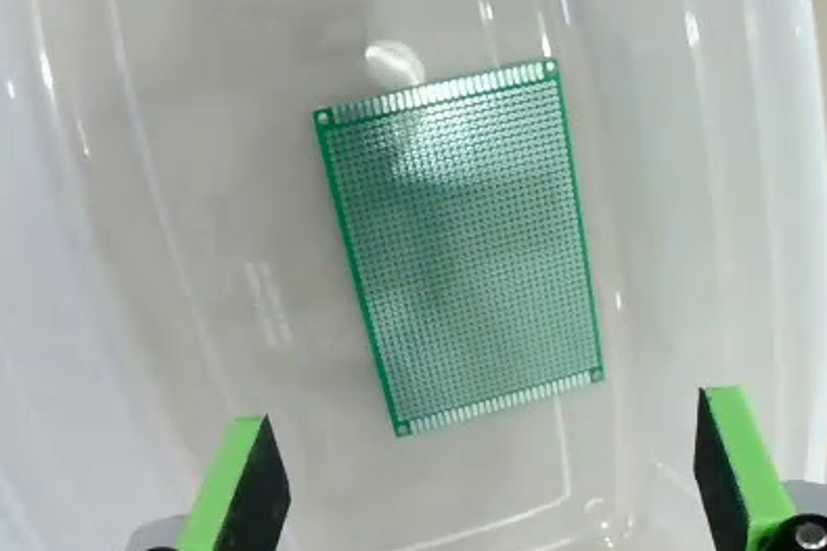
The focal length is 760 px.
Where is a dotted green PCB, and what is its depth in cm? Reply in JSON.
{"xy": [453, 179], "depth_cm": 24.8}
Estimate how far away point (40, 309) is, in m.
0.225
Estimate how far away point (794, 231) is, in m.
0.169
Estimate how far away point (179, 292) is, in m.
0.240
